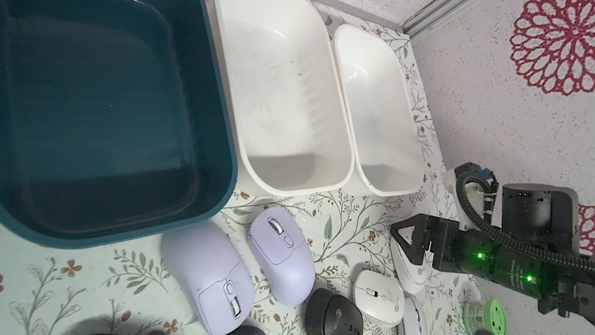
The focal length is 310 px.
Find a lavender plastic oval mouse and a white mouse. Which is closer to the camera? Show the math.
Lavender plastic oval mouse: at (276, 239), depth ≈ 34.2 cm
White mouse: at (377, 291), depth ≈ 43.2 cm
Comparison: 34.2 < 43.2
Closer: lavender plastic oval mouse
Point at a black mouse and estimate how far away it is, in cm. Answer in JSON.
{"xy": [334, 318], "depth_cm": 36.4}
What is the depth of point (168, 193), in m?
0.31
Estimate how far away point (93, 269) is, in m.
0.26
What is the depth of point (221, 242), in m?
0.30
